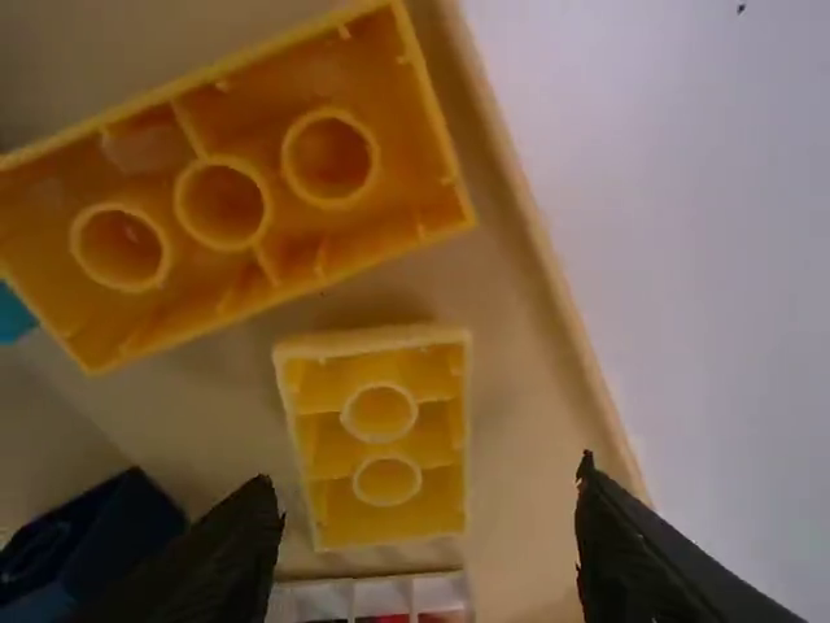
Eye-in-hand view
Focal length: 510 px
Reading this photo left to right like a line of text, which comes first, the larger yellow brick @ (x=223, y=205) or the small yellow block @ (x=385, y=443)?

the larger yellow brick

Sweeping your gaze up the frame from its lower edge, which would you notice first, the larger yellow brick @ (x=223, y=205) or the small yellow block @ (x=385, y=443)?

the small yellow block

If this image were a map with north pointing up, which of the small yellow block @ (x=385, y=443) or the larger yellow brick @ (x=223, y=205) would lie further north?

the larger yellow brick

